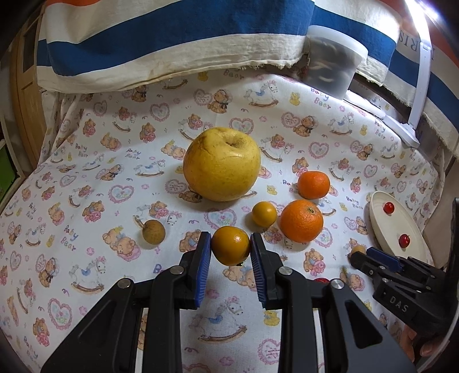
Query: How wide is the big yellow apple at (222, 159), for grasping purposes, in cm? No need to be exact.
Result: around 8 centimetres
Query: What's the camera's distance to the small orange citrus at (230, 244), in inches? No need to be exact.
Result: around 4 inches
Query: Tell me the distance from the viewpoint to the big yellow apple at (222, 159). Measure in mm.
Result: around 170 millimetres
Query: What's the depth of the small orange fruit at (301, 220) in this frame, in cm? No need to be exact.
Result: around 17 centimetres
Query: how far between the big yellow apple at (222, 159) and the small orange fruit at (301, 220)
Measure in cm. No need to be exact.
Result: around 10 centimetres
